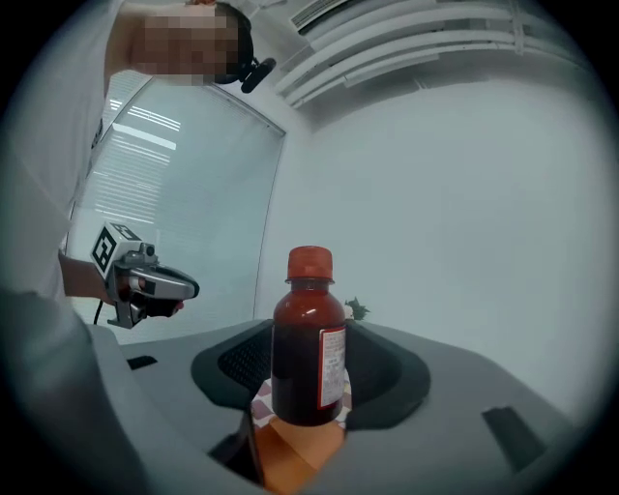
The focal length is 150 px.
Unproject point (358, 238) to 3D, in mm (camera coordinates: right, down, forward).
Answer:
(281, -51, 829)

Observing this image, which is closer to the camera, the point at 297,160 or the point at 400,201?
the point at 400,201

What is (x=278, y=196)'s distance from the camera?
39.47 inches

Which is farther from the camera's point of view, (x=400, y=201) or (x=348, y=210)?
(x=348, y=210)

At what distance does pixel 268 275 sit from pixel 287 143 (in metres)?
1.045

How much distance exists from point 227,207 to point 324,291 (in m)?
0.883

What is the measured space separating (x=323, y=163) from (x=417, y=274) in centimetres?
103.5

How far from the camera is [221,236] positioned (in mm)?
754

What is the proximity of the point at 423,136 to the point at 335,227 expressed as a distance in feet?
2.632

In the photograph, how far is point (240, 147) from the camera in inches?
31.05

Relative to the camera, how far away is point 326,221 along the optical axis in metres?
1.000

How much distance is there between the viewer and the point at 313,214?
1083 millimetres

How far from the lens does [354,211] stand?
87.0 centimetres

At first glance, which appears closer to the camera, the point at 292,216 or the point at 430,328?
the point at 430,328

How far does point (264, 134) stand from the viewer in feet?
2.970

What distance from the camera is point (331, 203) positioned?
998 millimetres

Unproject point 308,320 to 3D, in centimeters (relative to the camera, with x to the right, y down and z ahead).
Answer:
(-0.1, 3.9, 7.3)

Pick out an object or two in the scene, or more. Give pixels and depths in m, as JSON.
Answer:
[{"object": "bottle", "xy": [308, 341], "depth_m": 0.069}]
